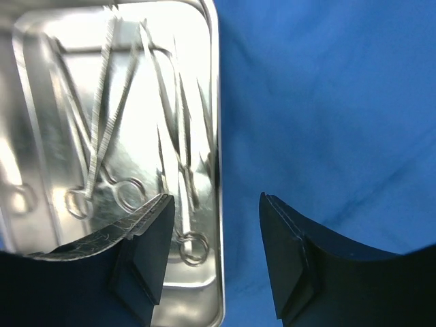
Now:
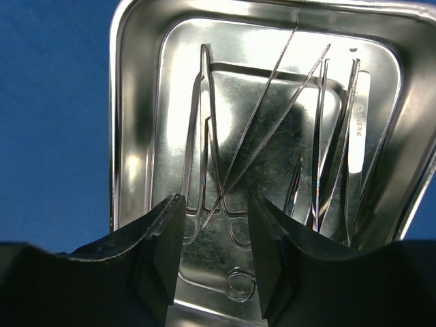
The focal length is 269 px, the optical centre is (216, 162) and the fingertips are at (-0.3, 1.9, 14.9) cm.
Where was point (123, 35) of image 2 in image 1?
out of view
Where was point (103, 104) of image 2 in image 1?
out of view
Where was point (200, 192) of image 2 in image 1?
[86, 169]
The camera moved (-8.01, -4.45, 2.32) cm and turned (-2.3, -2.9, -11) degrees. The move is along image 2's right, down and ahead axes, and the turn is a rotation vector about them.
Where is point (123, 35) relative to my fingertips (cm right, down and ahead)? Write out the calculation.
Same point in image 1: out of view, so can't triangulate
Depth ~ 13.1 cm
Right of the camera = (x - centre x) * depth / focal length = (123 - 216) * 13.1 / 269 = -4.5 cm
Down from the camera = (y - centre y) * depth / focal length = (35 - 162) * 13.1 / 269 = -6.2 cm
Offset = (right, down, depth) - fingertips = (-4.5, -6.2, 13.1) - (-0.3, 1.9, 14.9) = (-4.2, -8.1, -1.8) cm
Would closing now pinch that exact spot? no
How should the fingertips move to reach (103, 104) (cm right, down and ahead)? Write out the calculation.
Same point in image 1: out of view, so can't triangulate
Depth ~ 19.0 cm
Right of the camera = (x - centre x) * depth / focal length = (103 - 216) * 19.0 / 269 = -8.0 cm
Down from the camera = (y - centre y) * depth / focal length = (104 - 162) * 19.0 / 269 = -4.1 cm
Offset = (right, down, depth) - fingertips = (-8.0, -4.1, 19.0) - (-0.3, 1.9, 14.9) = (-7.7, -6.0, 4.1) cm
Would closing now pinch that exact spot? no
